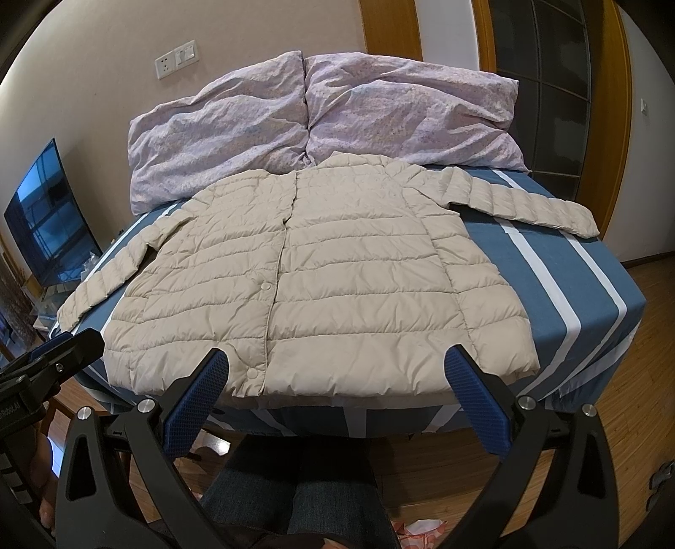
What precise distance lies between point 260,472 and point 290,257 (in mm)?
371

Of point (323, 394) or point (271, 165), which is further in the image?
point (271, 165)

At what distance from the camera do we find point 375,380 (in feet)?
0.642

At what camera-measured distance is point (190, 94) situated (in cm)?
60.3

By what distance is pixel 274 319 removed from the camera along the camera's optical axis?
0.814 feet

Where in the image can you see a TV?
[46, 220]

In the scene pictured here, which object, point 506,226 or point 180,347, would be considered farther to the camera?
point 506,226

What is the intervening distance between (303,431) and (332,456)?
73mm

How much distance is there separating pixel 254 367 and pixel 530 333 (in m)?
0.265

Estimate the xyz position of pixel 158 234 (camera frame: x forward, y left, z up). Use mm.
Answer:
(423, 354, 80)

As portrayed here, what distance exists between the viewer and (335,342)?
0.731 ft

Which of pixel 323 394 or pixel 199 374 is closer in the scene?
pixel 199 374

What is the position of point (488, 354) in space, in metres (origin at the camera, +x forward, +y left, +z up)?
(0.193, -0.133, -0.070)

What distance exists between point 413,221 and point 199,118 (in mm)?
656

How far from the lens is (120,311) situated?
286mm

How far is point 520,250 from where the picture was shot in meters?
0.318

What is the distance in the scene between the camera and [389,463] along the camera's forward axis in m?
0.665

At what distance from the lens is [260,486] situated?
31.0cm
